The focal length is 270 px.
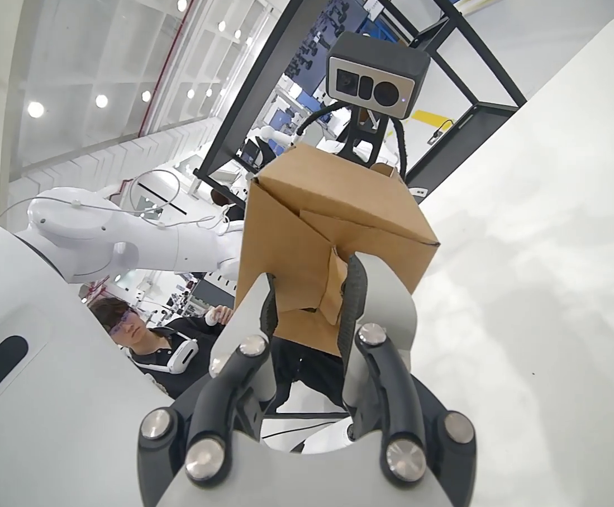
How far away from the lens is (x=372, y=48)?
191 mm

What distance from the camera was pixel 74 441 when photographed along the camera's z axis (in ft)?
0.83

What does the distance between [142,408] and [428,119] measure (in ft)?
8.65

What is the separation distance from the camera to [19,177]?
2923 mm

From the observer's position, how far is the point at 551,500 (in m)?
0.17

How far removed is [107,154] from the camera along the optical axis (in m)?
3.69

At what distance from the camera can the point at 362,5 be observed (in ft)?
10.64

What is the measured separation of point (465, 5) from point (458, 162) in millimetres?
3701

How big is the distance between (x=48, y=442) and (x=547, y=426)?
1.431 feet

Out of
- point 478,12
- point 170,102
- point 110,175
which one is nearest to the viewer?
point 478,12

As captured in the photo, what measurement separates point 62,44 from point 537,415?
184.86 inches

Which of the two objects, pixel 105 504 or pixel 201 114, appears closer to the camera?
pixel 105 504

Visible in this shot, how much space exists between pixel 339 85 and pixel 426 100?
116.29 inches

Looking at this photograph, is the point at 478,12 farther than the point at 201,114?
No

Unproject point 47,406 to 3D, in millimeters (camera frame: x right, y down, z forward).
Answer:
(-241, 141, 240)

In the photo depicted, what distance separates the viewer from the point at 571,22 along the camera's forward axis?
51.56 inches

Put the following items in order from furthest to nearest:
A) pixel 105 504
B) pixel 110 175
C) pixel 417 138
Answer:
pixel 110 175, pixel 417 138, pixel 105 504

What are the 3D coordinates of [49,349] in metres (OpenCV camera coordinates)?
(-0.249, 0.093, 0.256)

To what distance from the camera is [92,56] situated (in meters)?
3.36

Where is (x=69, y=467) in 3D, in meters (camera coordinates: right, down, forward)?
(-0.229, 0.206, 0.245)

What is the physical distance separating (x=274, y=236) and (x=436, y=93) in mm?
3037

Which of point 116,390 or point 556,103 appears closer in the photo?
point 116,390

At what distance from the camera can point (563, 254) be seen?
0.26 metres
